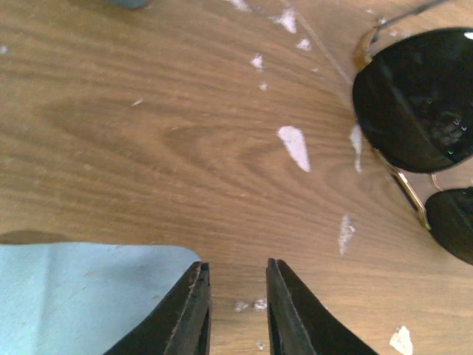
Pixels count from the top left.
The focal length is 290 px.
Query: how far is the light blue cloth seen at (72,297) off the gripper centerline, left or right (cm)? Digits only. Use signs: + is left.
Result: +5.3
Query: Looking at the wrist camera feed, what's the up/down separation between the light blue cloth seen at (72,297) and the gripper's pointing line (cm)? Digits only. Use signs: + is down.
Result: +0.3
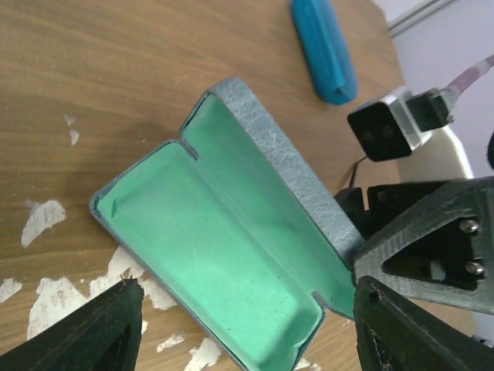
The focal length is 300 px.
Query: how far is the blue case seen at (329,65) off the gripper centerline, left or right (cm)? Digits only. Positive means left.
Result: -10.0
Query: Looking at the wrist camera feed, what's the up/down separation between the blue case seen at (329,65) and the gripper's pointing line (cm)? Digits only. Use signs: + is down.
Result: -5.0
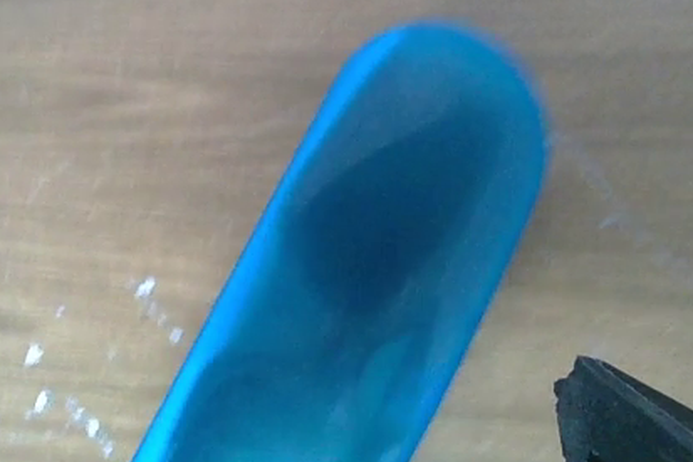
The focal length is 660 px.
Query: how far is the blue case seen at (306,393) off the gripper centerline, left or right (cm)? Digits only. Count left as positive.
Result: -0.7
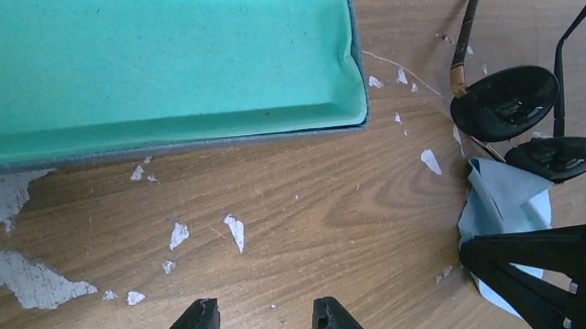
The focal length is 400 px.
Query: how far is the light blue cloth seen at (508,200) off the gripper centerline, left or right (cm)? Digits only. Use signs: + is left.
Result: -16.2
